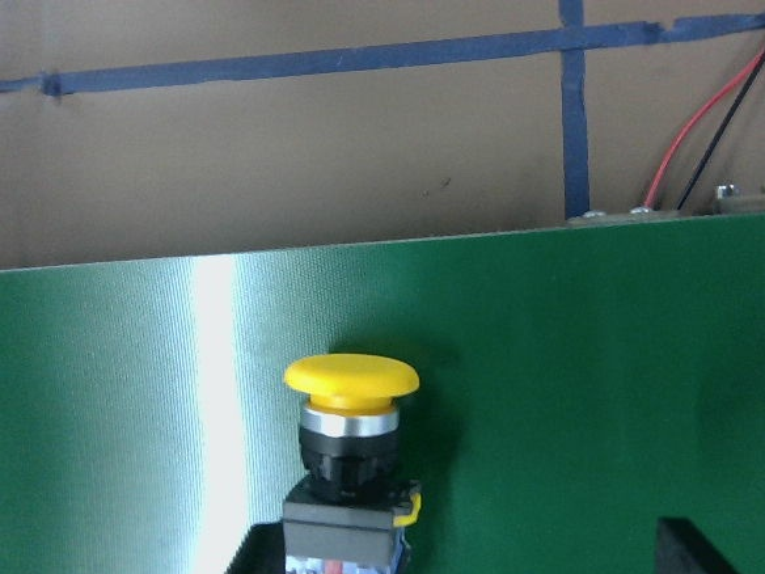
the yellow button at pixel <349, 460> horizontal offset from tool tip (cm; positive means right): -3.3
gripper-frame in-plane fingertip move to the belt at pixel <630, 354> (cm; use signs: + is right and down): [+5.3, -4.2]
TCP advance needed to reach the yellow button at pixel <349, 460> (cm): 1.7
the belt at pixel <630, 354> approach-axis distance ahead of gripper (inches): 1.4
